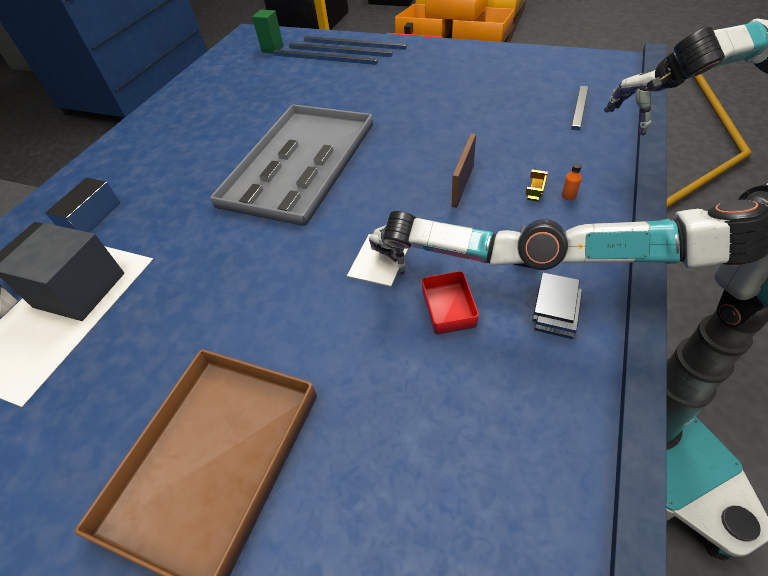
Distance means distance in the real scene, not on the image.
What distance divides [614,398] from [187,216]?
132.5cm

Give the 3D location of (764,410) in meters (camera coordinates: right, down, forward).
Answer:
(1.508, 0.485, 1.877)

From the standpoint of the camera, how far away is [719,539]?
56.08 inches

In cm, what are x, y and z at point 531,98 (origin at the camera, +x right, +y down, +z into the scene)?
(56.3, -72.4, 180.9)

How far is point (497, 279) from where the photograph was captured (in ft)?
4.12

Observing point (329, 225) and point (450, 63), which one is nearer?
point (329, 225)

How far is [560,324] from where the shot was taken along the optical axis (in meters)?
1.10

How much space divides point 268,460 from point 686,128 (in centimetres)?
336.6

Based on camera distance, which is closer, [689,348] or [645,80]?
[645,80]

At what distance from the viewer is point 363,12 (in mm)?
4769

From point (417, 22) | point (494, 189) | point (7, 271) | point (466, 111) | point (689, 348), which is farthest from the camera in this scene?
point (417, 22)

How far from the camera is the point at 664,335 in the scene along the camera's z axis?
3.517ft

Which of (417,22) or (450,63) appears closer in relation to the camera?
(450,63)

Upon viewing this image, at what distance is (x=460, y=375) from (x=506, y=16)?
3.90 m

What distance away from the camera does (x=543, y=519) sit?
88.0 cm

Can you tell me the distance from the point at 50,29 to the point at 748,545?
4493mm

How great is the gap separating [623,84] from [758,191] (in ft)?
1.28

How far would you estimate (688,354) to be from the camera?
1305mm

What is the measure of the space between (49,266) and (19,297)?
277mm

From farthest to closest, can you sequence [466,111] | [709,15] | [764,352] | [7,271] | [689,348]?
1. [709,15]
2. [764,352]
3. [466,111]
4. [689,348]
5. [7,271]

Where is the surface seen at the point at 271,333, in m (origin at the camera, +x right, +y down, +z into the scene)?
(-0.286, 0.116, 1.204)

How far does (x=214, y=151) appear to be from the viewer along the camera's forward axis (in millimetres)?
1757

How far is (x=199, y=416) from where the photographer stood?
3.489 ft
